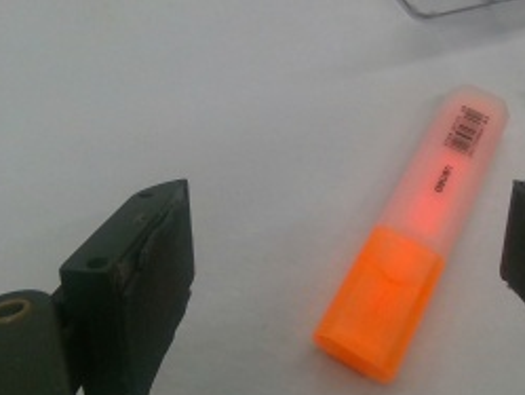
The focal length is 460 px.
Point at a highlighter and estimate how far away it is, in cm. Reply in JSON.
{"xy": [378, 307], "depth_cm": 12.6}
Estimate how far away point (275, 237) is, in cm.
15.3
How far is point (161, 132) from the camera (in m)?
0.173
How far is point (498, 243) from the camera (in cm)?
15.8
